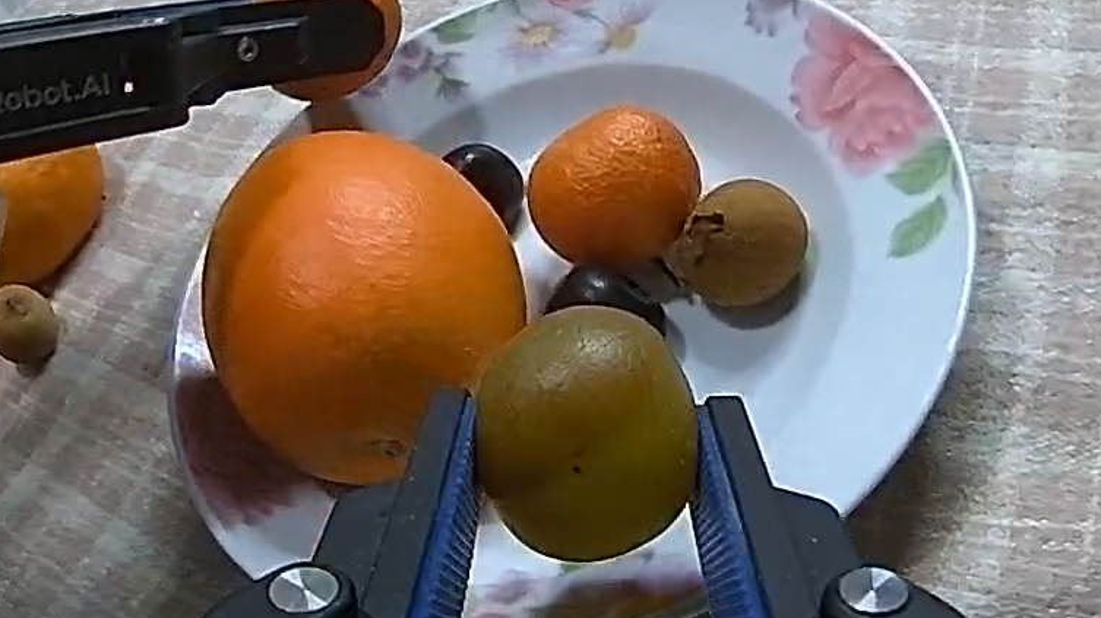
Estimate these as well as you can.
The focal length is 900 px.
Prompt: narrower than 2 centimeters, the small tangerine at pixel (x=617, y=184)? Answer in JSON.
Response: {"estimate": false}

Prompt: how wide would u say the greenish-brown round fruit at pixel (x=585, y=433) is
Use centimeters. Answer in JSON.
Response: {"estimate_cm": 2.8}

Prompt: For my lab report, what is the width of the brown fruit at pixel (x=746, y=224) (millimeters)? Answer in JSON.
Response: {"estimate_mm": 27}

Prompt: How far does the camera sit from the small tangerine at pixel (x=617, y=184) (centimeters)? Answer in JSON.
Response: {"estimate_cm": 18.7}

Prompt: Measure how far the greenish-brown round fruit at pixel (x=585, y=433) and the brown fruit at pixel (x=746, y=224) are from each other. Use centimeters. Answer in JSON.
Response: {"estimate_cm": 8.3}

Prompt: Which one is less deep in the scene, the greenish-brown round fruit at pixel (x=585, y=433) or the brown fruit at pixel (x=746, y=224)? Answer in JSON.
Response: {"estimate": "greenish-brown round fruit"}

